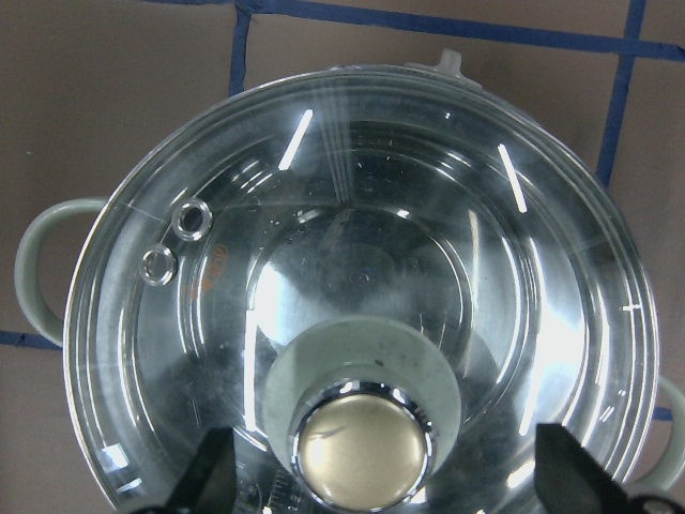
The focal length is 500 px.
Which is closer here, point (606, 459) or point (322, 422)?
point (322, 422)

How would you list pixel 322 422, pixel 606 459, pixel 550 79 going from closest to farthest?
pixel 322 422 → pixel 606 459 → pixel 550 79

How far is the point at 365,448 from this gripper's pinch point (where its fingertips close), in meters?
0.01

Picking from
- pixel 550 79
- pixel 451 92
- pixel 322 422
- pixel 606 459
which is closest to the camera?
pixel 322 422

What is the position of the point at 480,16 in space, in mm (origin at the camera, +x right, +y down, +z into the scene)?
(84, -150, 310)

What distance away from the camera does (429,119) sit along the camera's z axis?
7.79 inches

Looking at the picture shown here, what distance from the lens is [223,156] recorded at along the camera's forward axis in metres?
0.20

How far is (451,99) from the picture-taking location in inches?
7.48

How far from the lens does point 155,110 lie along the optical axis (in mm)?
325

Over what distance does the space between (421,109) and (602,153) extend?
18.5cm

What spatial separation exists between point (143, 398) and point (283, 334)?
0.07m

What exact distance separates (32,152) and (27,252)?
155 mm

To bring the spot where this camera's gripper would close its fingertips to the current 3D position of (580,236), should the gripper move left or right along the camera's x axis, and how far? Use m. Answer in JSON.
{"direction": "right", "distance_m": 0.083}

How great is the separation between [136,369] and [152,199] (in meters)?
0.07

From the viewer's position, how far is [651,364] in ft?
0.65

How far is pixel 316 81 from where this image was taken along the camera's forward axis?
19.0cm

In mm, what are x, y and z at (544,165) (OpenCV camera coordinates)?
(78, -36, 194)

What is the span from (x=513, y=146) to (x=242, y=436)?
0.17m

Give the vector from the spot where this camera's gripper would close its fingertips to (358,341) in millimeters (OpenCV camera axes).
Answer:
(-7, -30, 2)

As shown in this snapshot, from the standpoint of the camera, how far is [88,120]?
327 millimetres

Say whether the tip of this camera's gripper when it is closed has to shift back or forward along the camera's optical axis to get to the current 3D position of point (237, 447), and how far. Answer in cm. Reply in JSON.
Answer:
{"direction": "forward", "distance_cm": 7.0}

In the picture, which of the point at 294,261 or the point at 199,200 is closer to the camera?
the point at 199,200

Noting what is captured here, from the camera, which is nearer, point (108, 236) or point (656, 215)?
point (108, 236)

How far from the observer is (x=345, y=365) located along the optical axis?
157 mm

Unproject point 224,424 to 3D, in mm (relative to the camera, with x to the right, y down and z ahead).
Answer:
(-56, 78, 232)

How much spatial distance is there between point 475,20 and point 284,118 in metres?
0.18

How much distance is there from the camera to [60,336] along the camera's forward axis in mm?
223
